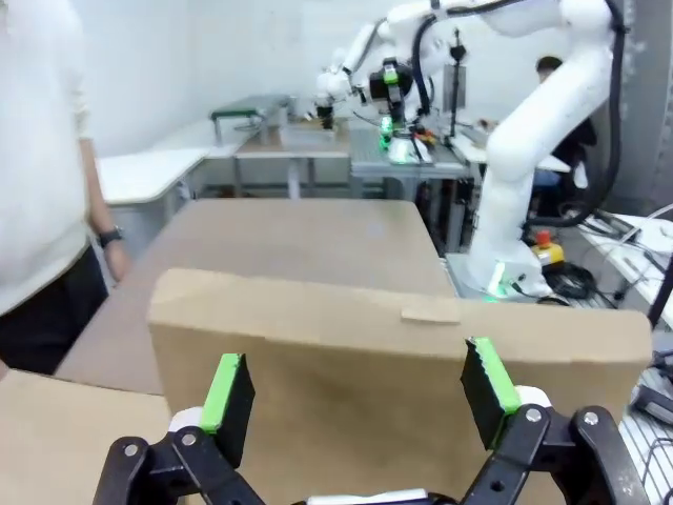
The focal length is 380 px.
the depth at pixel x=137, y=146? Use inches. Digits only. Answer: 95.0
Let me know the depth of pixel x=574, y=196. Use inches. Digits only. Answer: 78.2
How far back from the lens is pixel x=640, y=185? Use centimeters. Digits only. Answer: 219.1
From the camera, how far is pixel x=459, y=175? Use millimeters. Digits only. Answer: 1743
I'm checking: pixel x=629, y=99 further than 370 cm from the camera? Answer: No
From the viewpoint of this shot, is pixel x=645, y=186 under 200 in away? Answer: Yes
